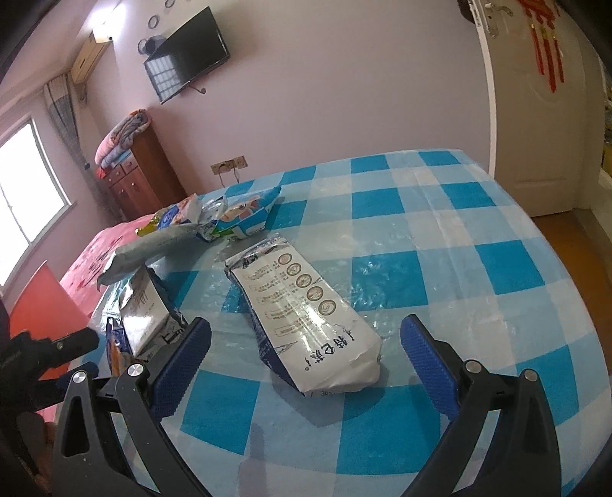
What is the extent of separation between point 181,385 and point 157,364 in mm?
13

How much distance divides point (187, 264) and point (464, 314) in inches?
11.54

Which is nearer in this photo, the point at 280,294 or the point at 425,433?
the point at 425,433

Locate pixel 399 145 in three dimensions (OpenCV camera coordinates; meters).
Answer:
(0.526, -0.617, 1.179)

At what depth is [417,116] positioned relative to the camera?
101.3 centimetres

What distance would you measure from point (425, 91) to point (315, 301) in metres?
1.29

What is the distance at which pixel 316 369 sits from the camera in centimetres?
11.6

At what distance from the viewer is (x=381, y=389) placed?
11.8 centimetres

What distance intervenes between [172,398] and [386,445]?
110mm

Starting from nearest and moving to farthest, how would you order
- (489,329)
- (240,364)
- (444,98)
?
(489,329) → (240,364) → (444,98)

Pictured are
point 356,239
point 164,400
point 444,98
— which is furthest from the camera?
point 444,98

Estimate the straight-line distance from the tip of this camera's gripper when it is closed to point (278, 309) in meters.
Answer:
0.03

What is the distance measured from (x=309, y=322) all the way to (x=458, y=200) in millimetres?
213

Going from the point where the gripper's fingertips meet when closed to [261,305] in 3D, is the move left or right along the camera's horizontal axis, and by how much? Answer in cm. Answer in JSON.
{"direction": "left", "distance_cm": 3.2}

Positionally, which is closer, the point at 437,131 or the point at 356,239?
the point at 356,239

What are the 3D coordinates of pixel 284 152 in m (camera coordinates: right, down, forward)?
(-0.157, -0.663, 1.442)

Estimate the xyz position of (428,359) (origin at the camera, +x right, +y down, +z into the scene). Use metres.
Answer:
(0.048, 0.042, 0.078)

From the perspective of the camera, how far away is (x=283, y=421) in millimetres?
118

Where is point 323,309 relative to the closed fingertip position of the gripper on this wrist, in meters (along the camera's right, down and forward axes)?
(0.009, -0.001, 0.015)

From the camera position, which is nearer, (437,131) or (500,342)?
(500,342)

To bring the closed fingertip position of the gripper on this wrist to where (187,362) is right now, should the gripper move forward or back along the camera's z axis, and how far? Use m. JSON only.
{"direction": "back", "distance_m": 0.047}

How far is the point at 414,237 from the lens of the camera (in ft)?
0.66

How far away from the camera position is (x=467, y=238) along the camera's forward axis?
180 millimetres

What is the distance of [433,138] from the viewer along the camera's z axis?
1.07 meters

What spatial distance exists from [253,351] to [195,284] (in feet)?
0.39

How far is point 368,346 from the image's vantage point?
121mm

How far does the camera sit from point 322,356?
0.12 m
